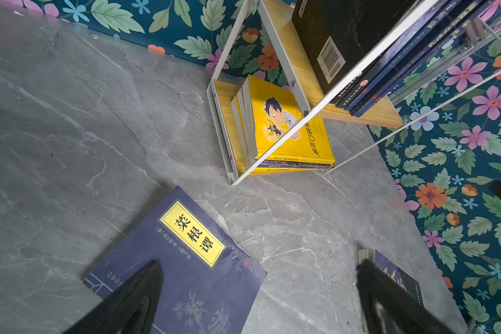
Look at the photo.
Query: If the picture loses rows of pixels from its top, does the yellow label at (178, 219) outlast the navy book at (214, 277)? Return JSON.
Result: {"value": "no"}
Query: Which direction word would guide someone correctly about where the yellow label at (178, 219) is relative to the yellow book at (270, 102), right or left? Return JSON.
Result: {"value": "left"}
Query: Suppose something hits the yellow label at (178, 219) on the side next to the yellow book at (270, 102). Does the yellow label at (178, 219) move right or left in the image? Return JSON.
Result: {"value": "left"}
